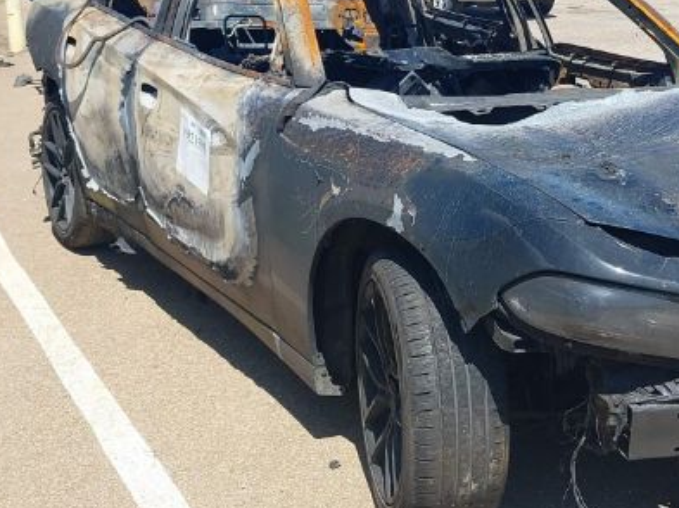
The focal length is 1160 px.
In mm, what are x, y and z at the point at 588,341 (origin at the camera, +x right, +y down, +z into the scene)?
(588, 206, 2708)

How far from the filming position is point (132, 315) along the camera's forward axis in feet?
17.8

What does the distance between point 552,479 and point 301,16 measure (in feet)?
5.83

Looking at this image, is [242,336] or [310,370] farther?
[242,336]

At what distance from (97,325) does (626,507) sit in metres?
2.70

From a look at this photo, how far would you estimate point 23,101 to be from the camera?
11.7 metres

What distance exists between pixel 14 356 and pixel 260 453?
149 centimetres

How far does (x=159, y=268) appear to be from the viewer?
612 centimetres

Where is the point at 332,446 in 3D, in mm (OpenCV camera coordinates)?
(-21, 662, 4019)

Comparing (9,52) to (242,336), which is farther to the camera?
(9,52)

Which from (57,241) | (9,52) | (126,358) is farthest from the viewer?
(9,52)

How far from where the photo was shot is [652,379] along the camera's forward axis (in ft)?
9.27

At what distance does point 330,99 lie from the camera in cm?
375

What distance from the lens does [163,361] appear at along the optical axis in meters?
4.86

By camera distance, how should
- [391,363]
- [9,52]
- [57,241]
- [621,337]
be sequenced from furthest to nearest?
[9,52] > [57,241] > [391,363] > [621,337]

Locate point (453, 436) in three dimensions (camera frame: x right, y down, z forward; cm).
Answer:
(30, 48, 308)

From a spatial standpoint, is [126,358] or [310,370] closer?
[310,370]

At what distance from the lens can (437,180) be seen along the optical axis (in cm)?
309

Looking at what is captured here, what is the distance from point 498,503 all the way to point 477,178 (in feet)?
3.10

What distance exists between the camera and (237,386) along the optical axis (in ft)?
15.0

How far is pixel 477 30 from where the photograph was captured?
5233 millimetres

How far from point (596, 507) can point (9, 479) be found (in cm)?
190

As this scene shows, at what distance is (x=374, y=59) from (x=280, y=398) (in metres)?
1.32
